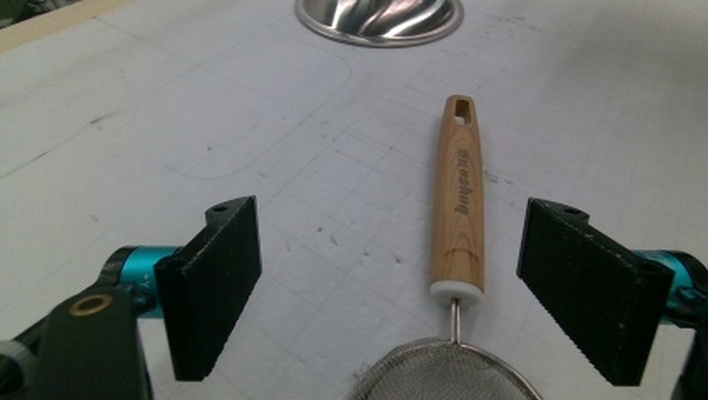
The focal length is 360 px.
Between the strainer and the slotted handle, the one that comes first in depth is the strainer.
The true width of the slotted handle is 2 cm.
